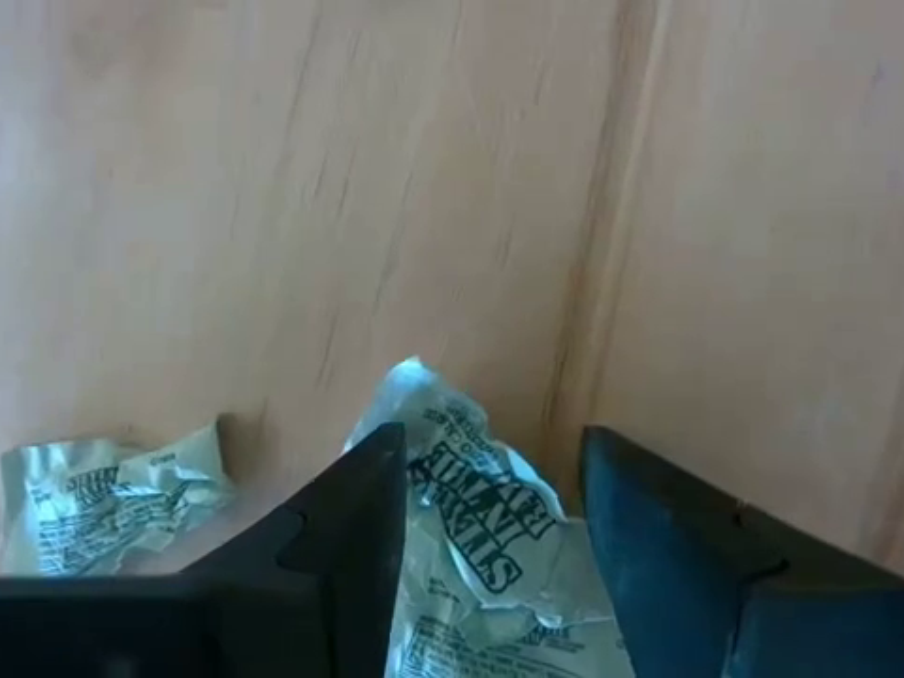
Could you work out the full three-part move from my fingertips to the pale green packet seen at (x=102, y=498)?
Left: 0.074 m, down: 0.011 m and forward: 0.001 m.
